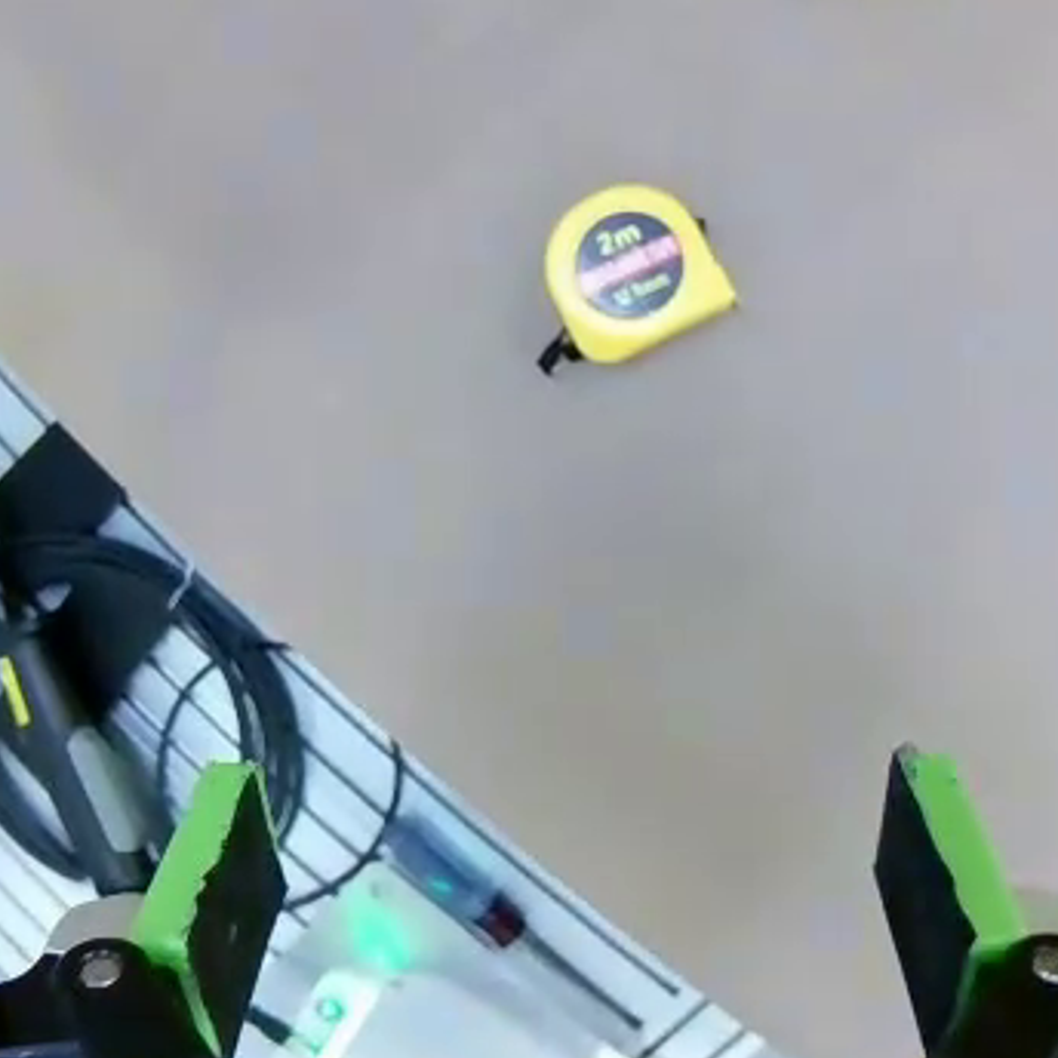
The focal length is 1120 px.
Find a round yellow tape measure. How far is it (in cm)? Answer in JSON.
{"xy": [635, 272], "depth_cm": 39.1}
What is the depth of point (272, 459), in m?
0.435
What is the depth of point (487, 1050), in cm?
52.0
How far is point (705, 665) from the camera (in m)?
0.416
